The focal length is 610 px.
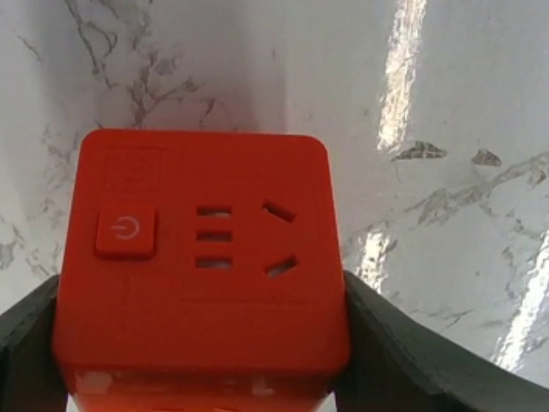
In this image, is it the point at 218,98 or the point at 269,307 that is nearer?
the point at 269,307

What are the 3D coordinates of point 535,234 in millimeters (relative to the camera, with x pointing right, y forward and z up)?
(84, 205, -9)

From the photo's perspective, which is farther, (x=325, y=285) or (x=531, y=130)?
(x=531, y=130)

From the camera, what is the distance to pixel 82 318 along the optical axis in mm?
113

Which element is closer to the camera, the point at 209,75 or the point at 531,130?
the point at 209,75

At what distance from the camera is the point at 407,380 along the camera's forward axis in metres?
0.088

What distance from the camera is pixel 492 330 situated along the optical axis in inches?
9.24

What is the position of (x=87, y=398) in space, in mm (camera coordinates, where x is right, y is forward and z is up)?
(-39, 122, -40)

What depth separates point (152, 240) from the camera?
0.395 feet

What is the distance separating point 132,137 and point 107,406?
0.059 m

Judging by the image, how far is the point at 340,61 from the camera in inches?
6.27

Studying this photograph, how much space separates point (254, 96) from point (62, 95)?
5.1cm

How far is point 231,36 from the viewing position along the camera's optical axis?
15.1 cm

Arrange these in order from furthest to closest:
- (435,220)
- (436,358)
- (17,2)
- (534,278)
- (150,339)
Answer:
(534,278)
(435,220)
(17,2)
(150,339)
(436,358)

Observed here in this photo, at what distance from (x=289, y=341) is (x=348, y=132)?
7.5cm

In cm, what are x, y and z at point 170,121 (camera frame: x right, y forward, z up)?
(-2.9, 16.5, 2.3)

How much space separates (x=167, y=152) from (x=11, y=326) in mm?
51

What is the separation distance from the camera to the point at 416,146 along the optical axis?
0.179 metres

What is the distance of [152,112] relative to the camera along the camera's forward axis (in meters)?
0.162

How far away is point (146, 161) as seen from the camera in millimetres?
131

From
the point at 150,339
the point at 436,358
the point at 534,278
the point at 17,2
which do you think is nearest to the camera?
the point at 436,358

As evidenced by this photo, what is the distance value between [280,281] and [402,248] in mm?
91
